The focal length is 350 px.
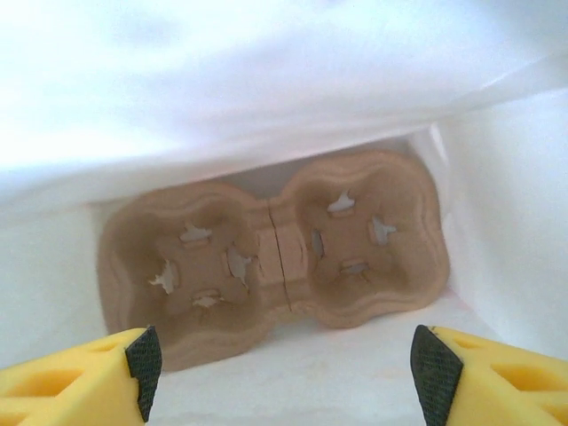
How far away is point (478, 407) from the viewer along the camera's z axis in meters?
0.06

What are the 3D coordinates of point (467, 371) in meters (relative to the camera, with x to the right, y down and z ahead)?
(0.036, 0.030, 0.066)

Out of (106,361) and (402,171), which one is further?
(402,171)

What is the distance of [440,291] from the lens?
220 millimetres

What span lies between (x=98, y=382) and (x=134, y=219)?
16.2 cm

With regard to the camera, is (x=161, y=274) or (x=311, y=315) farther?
(x=161, y=274)

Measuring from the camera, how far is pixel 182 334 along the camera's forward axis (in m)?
0.21

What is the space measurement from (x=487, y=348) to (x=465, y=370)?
0.01m

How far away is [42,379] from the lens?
70mm

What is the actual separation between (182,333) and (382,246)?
152mm

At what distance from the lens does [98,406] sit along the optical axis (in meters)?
0.07

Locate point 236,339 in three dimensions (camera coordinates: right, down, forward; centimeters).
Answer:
(-2.6, 7.5, 21.0)

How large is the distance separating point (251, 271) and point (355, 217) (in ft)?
0.30

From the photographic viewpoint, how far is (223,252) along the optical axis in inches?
9.79

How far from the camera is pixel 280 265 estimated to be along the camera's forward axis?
215 mm

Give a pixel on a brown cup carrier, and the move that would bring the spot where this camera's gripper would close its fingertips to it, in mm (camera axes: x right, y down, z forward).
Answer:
(276, 253), offset (-4, -11, 122)

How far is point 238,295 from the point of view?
0.24 metres

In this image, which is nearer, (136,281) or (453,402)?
(453,402)
